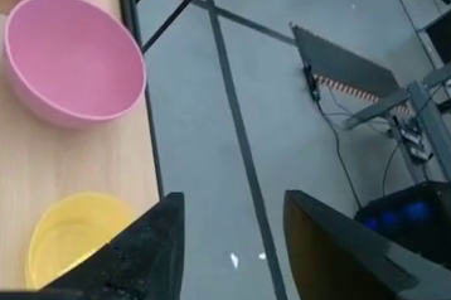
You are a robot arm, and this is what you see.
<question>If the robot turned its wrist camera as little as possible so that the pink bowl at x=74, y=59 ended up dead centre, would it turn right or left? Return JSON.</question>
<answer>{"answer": "left"}</answer>
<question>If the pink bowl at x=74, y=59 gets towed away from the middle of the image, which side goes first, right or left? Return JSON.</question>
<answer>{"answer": "left"}</answer>
